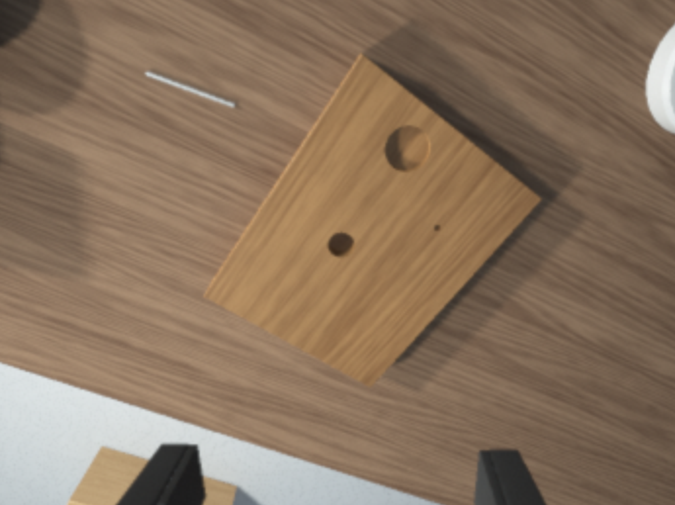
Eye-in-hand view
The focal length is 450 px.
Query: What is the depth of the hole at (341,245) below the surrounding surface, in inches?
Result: Around 0.5 in.
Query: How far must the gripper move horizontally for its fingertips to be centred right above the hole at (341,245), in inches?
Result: Around 1.0 in.
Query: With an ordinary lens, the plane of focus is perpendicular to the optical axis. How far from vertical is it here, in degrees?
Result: Around 66°.
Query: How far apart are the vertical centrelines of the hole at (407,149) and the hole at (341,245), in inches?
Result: Around 3.3 in.
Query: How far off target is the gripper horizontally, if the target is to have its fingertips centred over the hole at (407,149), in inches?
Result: Around 2.6 in.
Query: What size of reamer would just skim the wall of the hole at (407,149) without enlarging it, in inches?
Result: Around 1.2 in.
